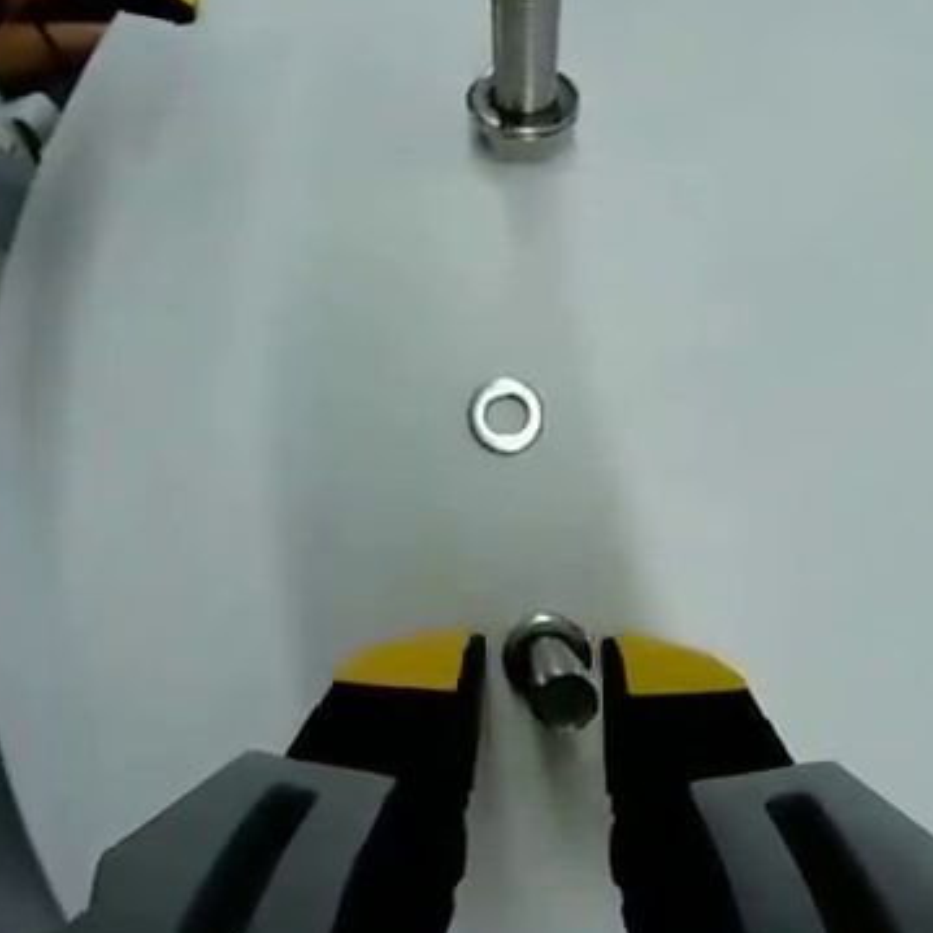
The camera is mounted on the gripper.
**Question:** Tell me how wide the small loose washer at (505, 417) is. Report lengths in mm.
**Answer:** Approximately 18 mm.

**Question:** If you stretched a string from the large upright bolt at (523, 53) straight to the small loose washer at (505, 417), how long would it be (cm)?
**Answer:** About 10.2 cm.

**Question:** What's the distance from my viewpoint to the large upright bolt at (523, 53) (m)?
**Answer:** 0.133 m.

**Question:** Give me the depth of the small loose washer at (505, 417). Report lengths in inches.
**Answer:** Somewhere near 5.6 in.

